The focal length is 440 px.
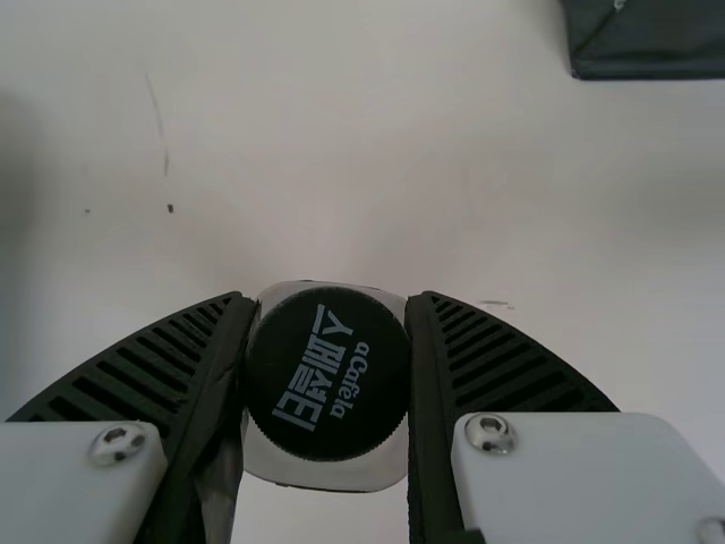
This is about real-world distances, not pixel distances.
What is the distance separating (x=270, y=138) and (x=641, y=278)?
326 millimetres

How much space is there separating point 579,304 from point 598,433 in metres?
0.32

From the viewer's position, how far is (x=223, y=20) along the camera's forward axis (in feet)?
1.20

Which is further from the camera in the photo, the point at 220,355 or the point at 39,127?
the point at 39,127

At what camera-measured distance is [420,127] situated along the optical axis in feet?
1.21

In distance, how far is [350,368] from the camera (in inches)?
3.82

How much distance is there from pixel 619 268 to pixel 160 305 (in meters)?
0.36

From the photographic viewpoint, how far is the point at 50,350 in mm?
294

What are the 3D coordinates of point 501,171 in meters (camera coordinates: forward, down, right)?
(0.370, -0.078, 0.116)

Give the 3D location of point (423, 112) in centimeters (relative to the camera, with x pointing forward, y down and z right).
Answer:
(37.2, -12.8, 5.1)

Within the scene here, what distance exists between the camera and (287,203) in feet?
1.11

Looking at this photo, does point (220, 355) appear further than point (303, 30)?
No

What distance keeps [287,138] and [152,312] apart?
165mm

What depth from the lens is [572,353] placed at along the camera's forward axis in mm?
344

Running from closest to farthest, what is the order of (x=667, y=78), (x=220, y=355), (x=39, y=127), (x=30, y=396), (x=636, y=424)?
(x=636, y=424) < (x=220, y=355) < (x=30, y=396) < (x=39, y=127) < (x=667, y=78)

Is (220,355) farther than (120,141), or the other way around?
(120,141)

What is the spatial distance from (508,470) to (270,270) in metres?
0.28

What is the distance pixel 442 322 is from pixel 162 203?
0.921 feet

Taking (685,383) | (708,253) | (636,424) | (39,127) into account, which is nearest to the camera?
(636,424)

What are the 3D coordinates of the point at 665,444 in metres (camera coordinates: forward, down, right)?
(0.065, 0.027, 0.045)

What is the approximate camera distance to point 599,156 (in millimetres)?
387

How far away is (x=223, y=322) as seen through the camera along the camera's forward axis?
109mm

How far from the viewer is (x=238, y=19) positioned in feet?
1.21
